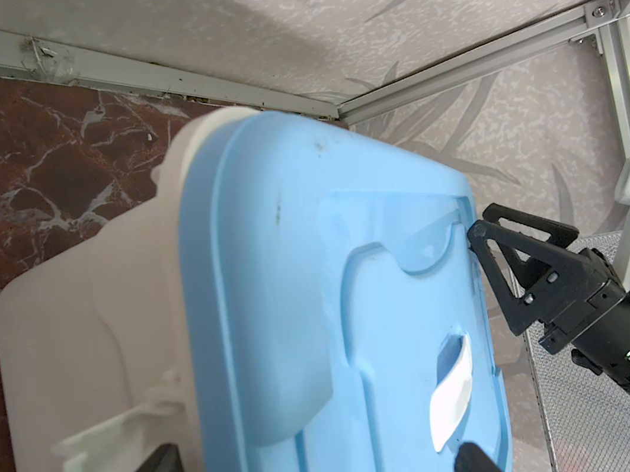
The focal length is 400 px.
What offset, measured in the gripper's frame, separates the fingertips from the blue lid, in mm?
6 to the right; 19 up; 45 forward
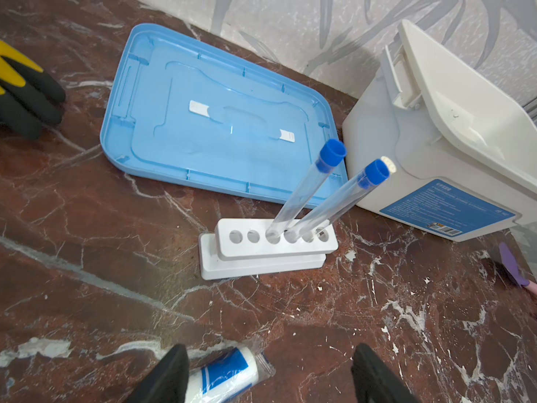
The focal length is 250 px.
What offset, measured in the gripper's frame, separates the fingertips from the blue lid seen at (210, 122), in mm?
80 to the left; 45 up; 302 forward
